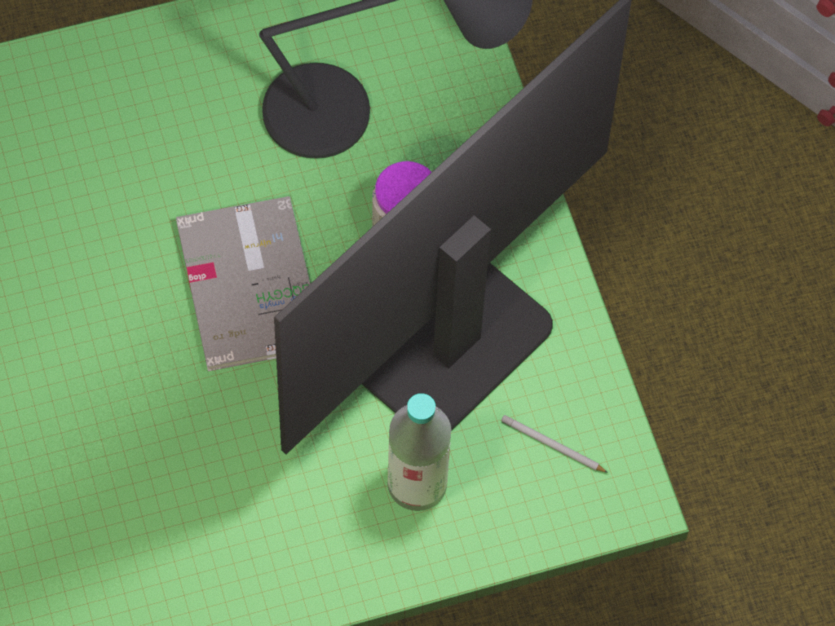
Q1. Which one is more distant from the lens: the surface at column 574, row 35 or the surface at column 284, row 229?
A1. surface at column 574, row 35

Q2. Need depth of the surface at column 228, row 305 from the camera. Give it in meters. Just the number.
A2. 3.36

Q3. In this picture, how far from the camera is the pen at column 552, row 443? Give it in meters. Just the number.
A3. 3.29

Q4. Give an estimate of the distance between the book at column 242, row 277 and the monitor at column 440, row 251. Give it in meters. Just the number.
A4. 0.36

